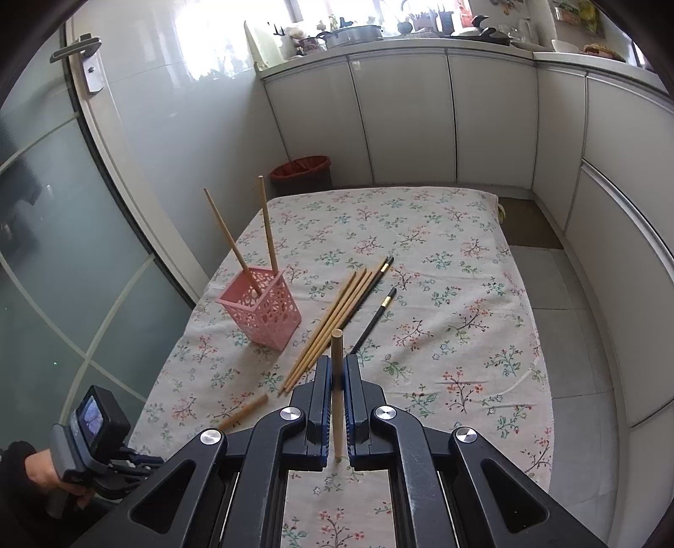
### The pink basket near <261, 307> is how far from the camera? A rough figure will do. Spell it out. If it isn't there, say "null".
Thirty-one centimetres.

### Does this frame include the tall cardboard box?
No.

### Let me know whether the spot at pixel <149, 213> is farther from the camera than 22 centimetres.
Yes.

### dist the spot at pixel <252, 271> to the spot at pixel <357, 460>? A rough figure will do. Spell it out.
Thirty-four centimetres.

